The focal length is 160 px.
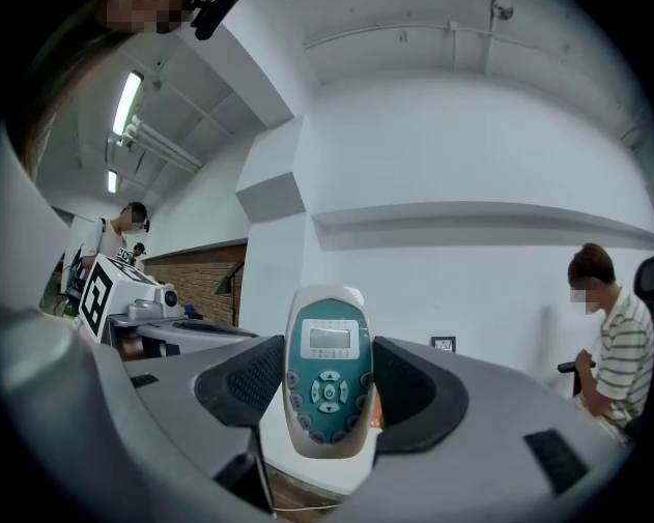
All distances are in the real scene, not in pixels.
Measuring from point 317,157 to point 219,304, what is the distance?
1406 millimetres

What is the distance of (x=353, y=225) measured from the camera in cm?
86.1

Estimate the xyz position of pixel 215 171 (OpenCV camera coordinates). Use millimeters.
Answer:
(-1393, -1121, 1543)

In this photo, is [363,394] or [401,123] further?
[401,123]

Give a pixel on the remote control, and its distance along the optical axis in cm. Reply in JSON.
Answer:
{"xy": [327, 373], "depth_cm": 8.0}

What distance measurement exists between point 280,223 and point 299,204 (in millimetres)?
153

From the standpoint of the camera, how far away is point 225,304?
45.97 inches

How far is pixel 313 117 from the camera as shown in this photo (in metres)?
0.980

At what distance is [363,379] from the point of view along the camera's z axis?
0.079 m

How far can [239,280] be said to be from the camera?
41.54 inches

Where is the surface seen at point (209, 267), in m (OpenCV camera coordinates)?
(-1.176, 0.063, 1.359)

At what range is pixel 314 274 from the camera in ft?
2.628

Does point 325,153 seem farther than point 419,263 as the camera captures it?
Yes

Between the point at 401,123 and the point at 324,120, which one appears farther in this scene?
the point at 324,120

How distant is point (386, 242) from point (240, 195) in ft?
2.807

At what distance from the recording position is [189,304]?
1.341 meters

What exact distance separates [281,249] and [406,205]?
634mm

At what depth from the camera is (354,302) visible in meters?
0.099
